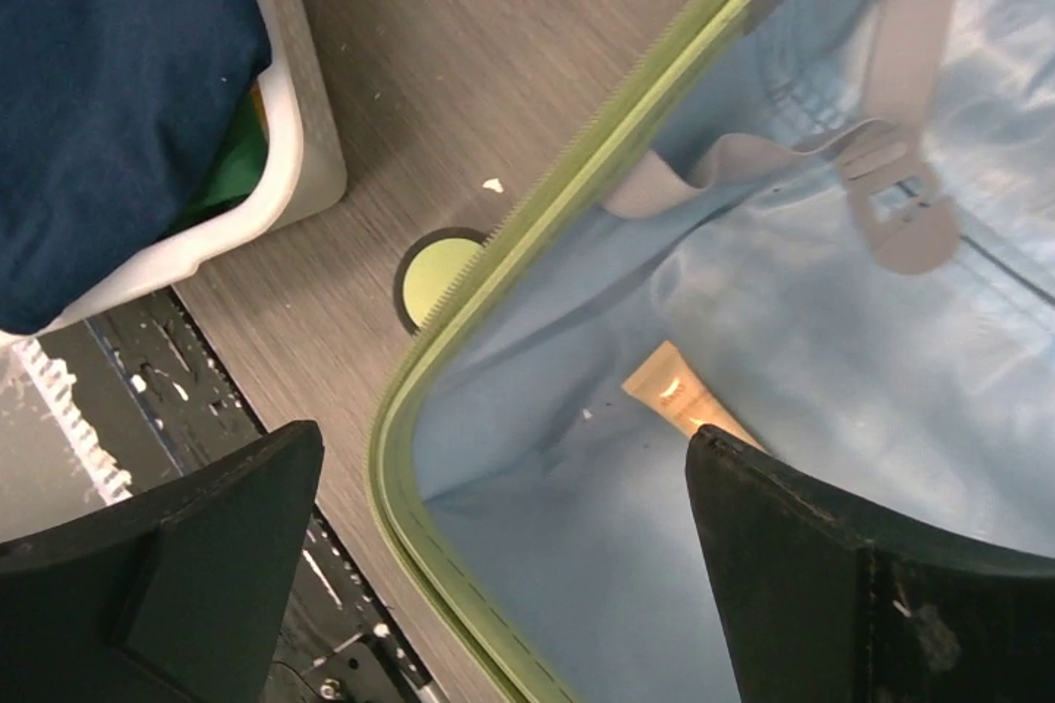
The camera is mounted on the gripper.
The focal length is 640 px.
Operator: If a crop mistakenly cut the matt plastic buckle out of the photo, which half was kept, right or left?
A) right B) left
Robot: B
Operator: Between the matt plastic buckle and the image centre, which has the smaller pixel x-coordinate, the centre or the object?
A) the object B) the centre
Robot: B
